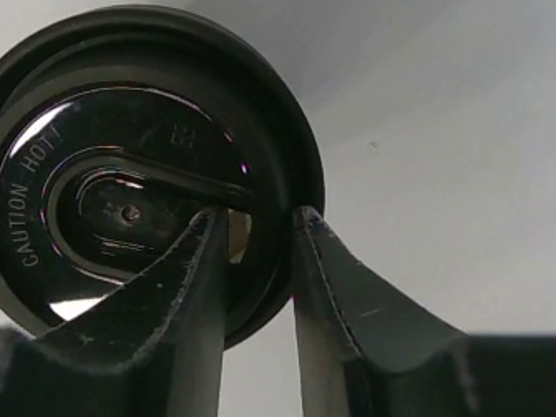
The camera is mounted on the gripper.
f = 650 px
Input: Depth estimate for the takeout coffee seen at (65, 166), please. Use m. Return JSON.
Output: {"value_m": 0.14}
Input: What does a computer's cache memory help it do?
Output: It keeps frequently used data close at hand so the computer can get to it faster.
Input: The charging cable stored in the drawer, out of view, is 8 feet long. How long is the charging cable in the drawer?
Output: 8 feet
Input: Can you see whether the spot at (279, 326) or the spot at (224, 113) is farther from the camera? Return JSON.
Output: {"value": "spot at (279, 326)"}
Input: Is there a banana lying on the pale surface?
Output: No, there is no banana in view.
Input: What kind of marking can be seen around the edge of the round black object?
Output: It has raised lettering that includes the words "CAUTION HOT".
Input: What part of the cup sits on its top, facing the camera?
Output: Lid
